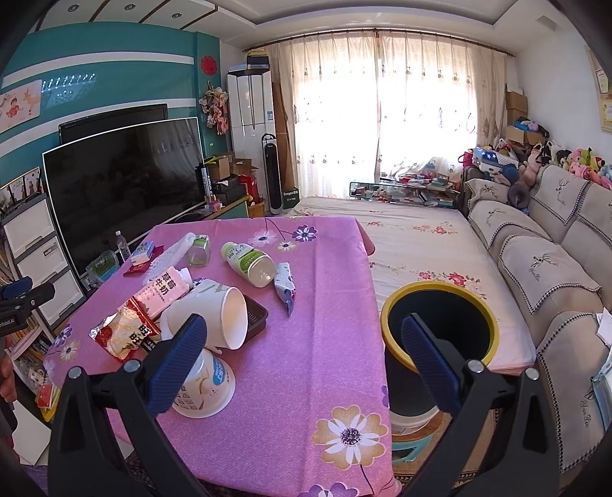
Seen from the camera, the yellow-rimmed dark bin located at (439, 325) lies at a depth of 17.4 inches.
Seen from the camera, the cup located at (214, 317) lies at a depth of 8.9 inches.
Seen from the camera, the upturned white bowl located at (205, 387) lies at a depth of 7.7 inches.
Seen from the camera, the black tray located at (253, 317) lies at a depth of 11.9 inches.
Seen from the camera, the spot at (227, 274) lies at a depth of 17.3 inches.
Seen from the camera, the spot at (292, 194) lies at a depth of 113.8 inches.
